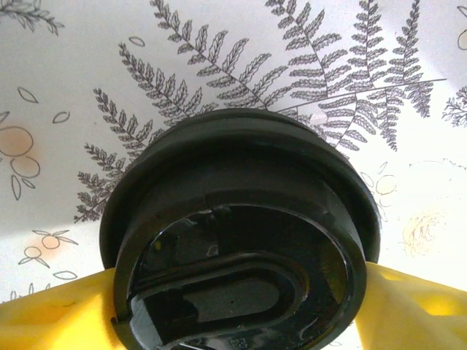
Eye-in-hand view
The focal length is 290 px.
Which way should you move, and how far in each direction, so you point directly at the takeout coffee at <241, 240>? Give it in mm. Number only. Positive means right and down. 0, -24
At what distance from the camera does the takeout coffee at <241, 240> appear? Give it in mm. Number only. 74
